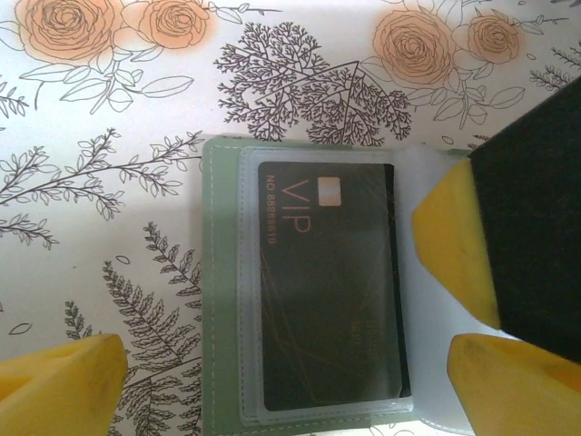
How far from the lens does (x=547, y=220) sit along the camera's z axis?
2.38 inches

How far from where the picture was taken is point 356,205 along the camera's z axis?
5.21 inches

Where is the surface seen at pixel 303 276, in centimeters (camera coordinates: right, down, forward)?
(0.4, 2.0, 12.5)

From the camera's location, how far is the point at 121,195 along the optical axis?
0.430ft

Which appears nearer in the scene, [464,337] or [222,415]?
[464,337]

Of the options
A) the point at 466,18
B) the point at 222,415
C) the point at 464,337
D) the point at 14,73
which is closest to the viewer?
the point at 464,337

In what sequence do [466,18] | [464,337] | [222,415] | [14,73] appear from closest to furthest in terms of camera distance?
[464,337] → [222,415] → [14,73] → [466,18]

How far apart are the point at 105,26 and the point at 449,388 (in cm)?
19.4

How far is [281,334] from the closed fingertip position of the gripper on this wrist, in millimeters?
28

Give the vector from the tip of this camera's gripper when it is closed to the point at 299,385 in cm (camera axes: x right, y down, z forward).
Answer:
(0.0, 2.2, 2.5)

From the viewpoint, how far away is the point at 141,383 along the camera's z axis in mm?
120

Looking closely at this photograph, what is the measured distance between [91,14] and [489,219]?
0.165 meters

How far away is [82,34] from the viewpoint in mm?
141

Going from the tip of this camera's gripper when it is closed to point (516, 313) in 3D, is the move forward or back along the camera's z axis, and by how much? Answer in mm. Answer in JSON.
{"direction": "back", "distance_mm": 27}

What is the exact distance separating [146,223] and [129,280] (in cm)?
2.1

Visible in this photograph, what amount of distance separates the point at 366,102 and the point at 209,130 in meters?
0.068

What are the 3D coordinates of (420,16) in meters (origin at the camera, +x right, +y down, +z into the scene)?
(0.060, -0.095, 0.165)

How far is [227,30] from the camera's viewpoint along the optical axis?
0.150 metres

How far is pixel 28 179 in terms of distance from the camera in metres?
0.128

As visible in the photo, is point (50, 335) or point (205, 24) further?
point (205, 24)

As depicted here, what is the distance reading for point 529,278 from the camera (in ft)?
0.209

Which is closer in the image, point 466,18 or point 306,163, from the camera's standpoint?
point 306,163

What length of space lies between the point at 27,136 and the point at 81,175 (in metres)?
0.025

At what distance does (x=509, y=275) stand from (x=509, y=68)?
0.142 metres

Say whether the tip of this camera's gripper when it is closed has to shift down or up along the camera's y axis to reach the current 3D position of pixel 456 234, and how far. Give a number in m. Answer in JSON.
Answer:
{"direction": "up", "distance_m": 0.031}

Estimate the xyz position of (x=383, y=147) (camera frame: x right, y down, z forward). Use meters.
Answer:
(0.037, -0.029, 0.146)

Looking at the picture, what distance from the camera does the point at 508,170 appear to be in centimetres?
6.5
